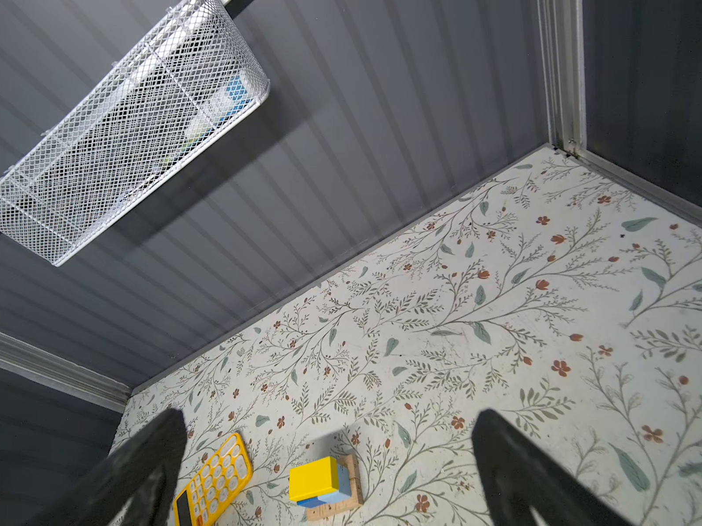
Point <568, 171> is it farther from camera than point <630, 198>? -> Yes.
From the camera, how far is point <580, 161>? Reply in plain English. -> Point <580, 161> is at a depth of 0.550 m.
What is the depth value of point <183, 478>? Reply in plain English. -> Point <183, 478> appears at a camera distance of 0.516 m.
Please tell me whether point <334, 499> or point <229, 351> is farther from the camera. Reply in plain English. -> Of point <334, 499> and point <229, 351>, the camera is farther from point <229, 351>.
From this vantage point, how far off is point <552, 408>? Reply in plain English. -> Measured from the camera, point <552, 408> is 0.333 m away.
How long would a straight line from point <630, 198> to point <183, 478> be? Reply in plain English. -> The 3D distance between point <630, 198> and point <183, 478> comes to 0.813 m.
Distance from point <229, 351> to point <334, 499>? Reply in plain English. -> The direct distance between point <334, 499> and point <229, 351> works out to 0.409 m.
